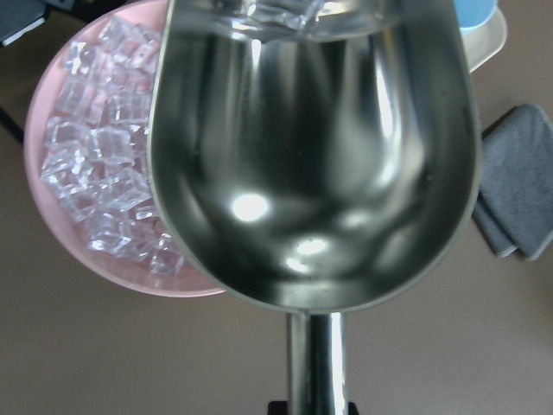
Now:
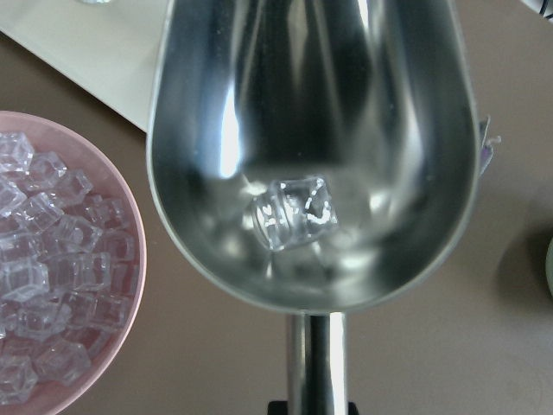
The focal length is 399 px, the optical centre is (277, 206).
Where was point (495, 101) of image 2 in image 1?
out of view
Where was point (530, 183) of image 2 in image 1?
out of view
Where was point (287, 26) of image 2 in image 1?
out of view
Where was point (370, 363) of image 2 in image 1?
[462, 344]
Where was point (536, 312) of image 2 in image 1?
out of view
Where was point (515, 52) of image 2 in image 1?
out of view
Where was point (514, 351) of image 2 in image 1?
out of view
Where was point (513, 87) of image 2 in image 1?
out of view
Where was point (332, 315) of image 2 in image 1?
on the gripper
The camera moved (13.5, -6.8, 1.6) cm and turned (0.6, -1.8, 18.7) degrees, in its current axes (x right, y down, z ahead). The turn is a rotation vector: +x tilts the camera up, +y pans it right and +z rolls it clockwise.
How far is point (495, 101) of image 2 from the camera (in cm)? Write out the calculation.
In image 1: out of view, so can't triangulate
Depth by eye: about 40.9 cm
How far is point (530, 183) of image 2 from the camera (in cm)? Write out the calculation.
In image 1: out of view, so can't triangulate
Depth by eye: about 39.5 cm
